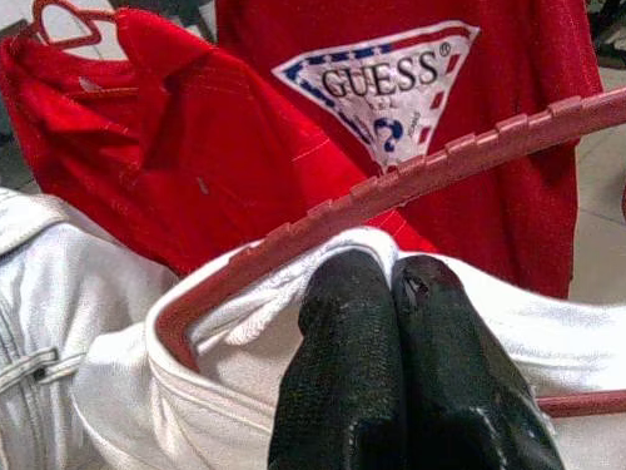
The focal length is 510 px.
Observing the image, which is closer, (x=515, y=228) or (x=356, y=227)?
(x=356, y=227)

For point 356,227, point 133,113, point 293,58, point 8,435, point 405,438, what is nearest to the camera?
point 405,438

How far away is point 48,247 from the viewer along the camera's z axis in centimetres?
36.5

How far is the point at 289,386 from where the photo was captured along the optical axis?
6.6 cm

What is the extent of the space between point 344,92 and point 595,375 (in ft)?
1.69

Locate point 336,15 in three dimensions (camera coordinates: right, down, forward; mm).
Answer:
(25, -234, 541)

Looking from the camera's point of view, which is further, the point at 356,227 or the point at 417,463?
the point at 356,227

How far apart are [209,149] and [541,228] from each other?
441 millimetres

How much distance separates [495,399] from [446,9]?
53.3 centimetres

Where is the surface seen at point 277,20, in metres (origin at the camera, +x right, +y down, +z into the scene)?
(-0.039, -0.237, 0.564)

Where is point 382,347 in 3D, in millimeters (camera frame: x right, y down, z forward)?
(9, 15, 66)

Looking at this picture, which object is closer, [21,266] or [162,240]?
[21,266]

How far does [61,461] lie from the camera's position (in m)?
0.39

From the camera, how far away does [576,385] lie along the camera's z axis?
0.393 ft

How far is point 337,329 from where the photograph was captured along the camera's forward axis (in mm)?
68

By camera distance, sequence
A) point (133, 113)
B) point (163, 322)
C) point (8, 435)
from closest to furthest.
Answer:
1. point (163, 322)
2. point (8, 435)
3. point (133, 113)

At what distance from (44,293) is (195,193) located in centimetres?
16.4

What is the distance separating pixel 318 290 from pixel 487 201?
2.078 feet

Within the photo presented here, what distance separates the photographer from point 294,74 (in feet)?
1.96

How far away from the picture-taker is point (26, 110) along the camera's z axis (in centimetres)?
46.4

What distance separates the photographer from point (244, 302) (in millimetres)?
126

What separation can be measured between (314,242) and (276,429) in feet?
0.18

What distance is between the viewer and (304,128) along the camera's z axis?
1.215 feet
